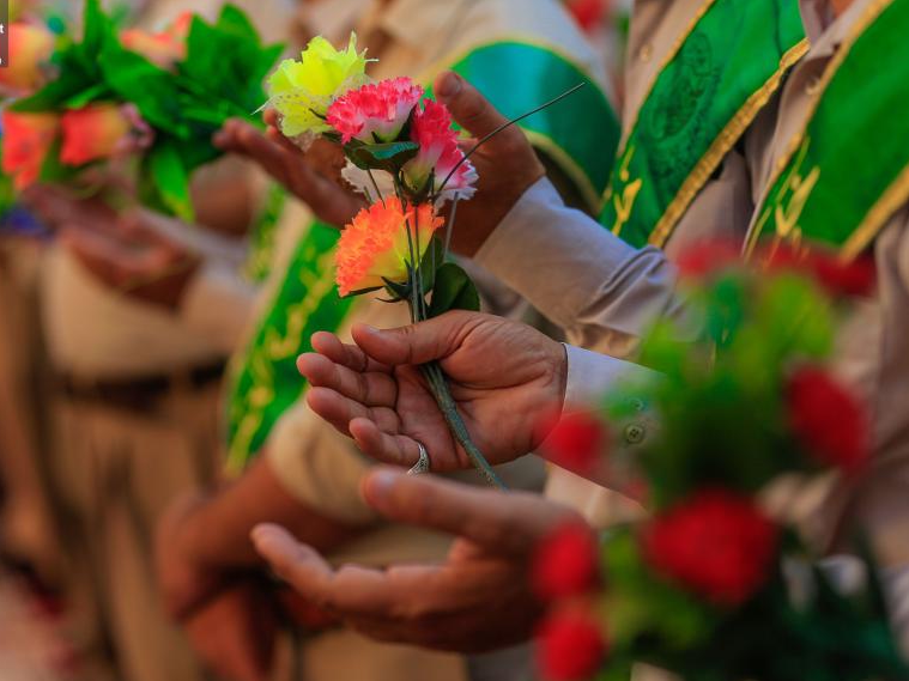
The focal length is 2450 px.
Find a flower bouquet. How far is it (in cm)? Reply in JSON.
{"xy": [711, 531], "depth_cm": 109.3}
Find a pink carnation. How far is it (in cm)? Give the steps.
Position in the image: (438, 156)
Edges: (423, 102), (450, 199)
Size in pixels = √((450 - 423)² + (199 - 102)²) = 101 px
Physical size ≈ 5.8 cm
Depth = focal length × physical size / size in pixels = 2450 × 5.8 / 101 = 140.7 cm
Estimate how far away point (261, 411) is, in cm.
212.8
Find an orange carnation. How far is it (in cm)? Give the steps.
Position in the image: (382, 244)
Edges: (337, 283), (430, 205)
Size in pixels = √((430 - 337)² + (283 - 205)²) = 121 px
Physical size ≈ 7.0 cm
Depth = focal length × physical size / size in pixels = 2450 × 7.0 / 121 = 141.7 cm
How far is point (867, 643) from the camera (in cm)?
114.5
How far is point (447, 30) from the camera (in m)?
1.95
